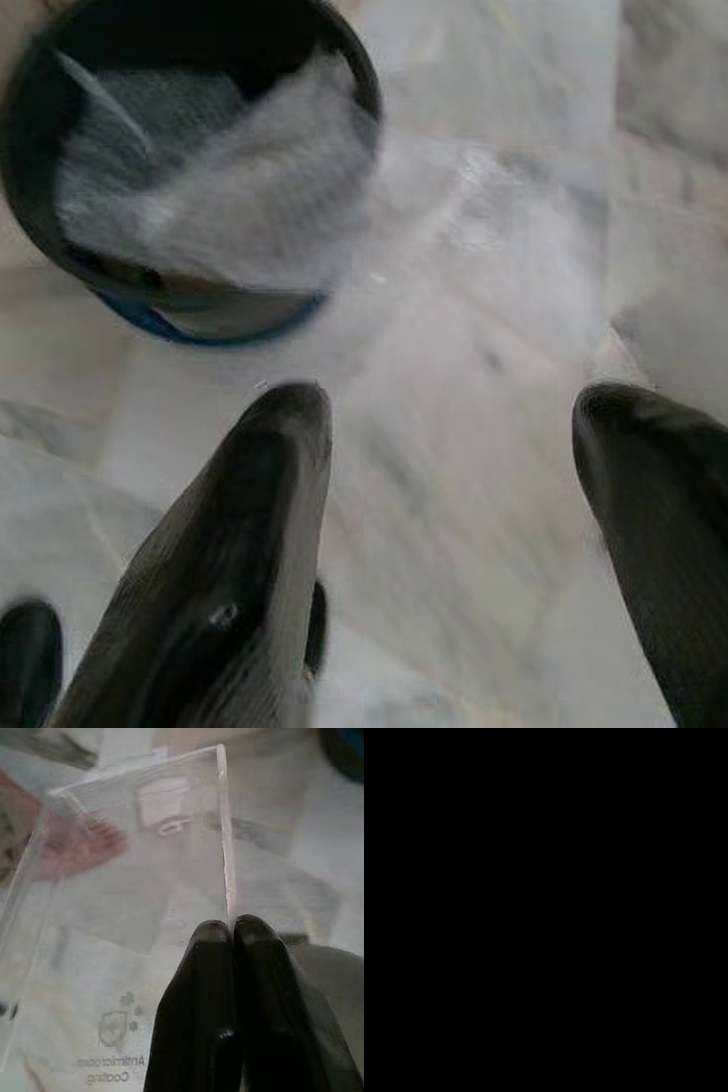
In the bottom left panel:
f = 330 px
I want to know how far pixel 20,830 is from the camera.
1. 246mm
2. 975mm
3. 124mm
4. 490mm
4. 490mm

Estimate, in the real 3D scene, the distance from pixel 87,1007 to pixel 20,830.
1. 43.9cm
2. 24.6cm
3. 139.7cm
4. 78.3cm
1. 43.9cm

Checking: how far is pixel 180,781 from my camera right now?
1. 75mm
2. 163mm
2. 163mm

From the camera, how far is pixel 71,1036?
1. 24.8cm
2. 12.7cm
2. 12.7cm

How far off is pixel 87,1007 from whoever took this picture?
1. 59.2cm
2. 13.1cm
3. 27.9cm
2. 13.1cm

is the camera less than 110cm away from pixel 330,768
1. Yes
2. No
1. Yes

